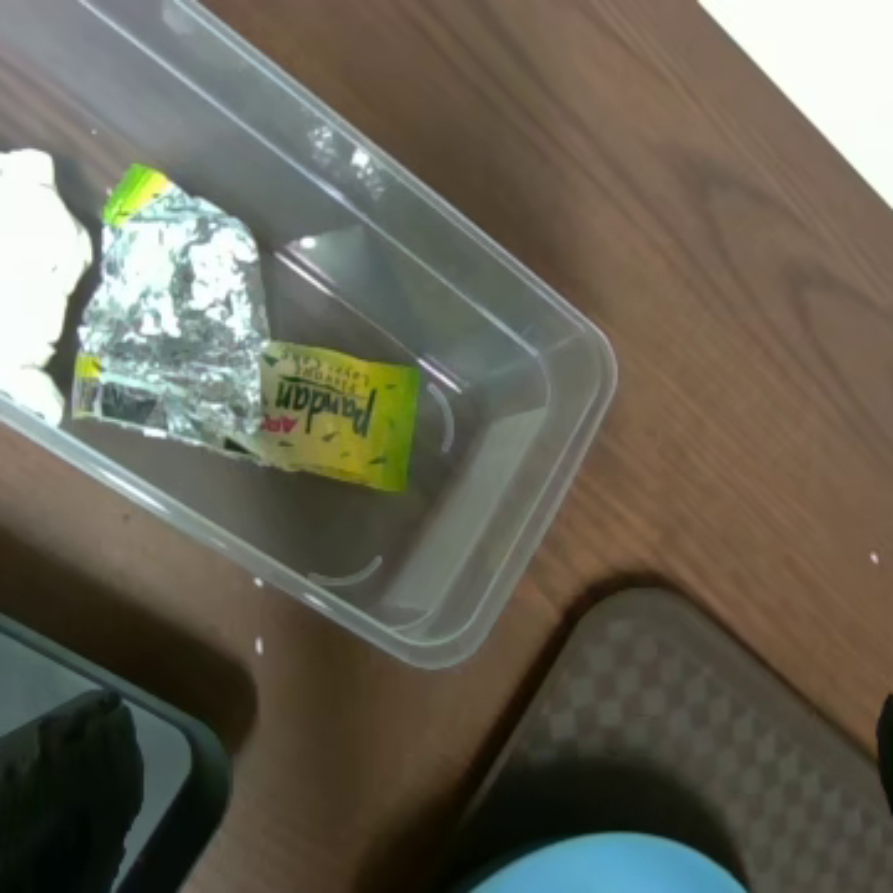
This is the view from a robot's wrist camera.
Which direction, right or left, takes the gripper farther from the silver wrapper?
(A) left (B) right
B
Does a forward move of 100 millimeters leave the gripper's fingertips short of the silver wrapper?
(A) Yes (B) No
A
